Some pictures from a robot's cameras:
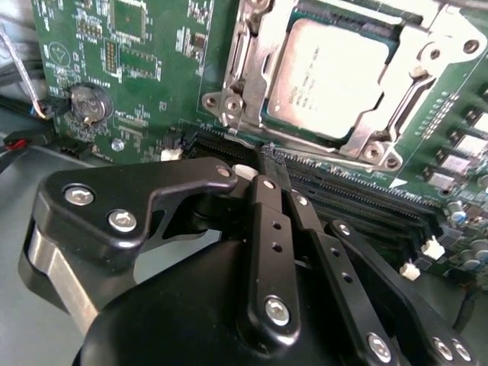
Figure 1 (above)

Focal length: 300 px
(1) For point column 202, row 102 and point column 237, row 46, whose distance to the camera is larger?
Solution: Point column 202, row 102
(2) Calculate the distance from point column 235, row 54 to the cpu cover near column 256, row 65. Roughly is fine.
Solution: Approx. 0.01 m
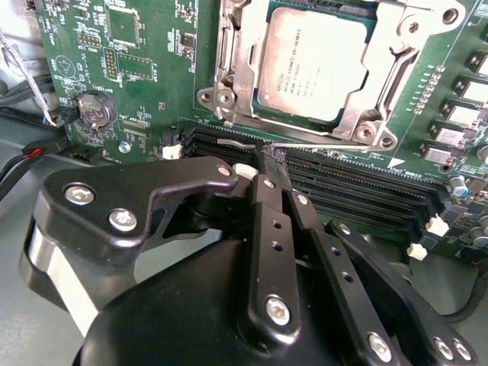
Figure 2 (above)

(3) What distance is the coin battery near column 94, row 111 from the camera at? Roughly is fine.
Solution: Approx. 0.18 m
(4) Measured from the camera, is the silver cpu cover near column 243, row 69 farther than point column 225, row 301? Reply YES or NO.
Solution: YES
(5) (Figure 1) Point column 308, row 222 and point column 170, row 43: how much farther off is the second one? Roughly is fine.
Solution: Approx. 0.03 m
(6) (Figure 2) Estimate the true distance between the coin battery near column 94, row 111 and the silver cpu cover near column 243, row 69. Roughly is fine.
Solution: Approx. 0.10 m
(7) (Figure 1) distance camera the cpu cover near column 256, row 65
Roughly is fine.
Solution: Approx. 0.13 m
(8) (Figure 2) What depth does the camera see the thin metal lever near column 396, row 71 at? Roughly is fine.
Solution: Approx. 0.12 m
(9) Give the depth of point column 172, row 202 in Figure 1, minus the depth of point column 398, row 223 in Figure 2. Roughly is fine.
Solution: -0.08 m
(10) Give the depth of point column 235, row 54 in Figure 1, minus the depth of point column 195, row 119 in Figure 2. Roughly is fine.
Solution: -0.04 m
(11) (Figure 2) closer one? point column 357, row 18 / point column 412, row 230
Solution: Point column 357, row 18
